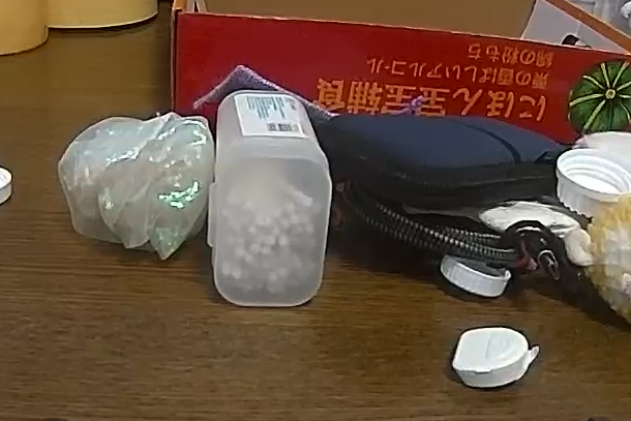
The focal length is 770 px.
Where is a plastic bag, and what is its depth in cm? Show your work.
Position in the image: (136, 181)
Edge pixels: (136, 119), (136, 247)
Apparent size = 247 - 119 = 128 px
Actual size: about 5.3 cm
Distance = focal length * actual size / apparent size = 770 * 5.3 / 128 = 31.9 cm
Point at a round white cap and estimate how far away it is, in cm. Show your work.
Position in the image: (491, 358)
Edge pixels: (453, 357), (535, 357)
Apparent size = 535 - 453 = 82 px
Actual size: about 3.0 cm
Distance = focal length * actual size / apparent size = 770 * 3.0 / 82 = 28.2 cm
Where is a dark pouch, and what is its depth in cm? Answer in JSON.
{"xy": [423, 162], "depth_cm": 29.7}
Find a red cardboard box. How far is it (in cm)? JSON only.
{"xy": [360, 40], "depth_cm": 45.2}
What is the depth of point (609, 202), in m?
0.328
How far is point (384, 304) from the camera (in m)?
0.315
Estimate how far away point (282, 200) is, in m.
0.287
